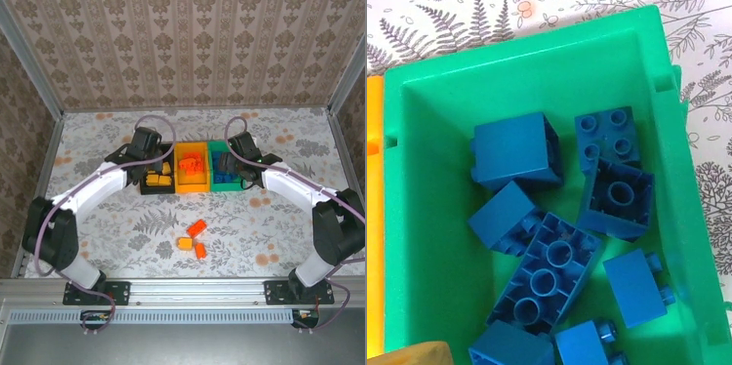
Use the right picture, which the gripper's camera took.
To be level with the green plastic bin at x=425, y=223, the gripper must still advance seven centimetres.
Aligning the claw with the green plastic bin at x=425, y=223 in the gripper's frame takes seven centimetres left and zero centimetres up.
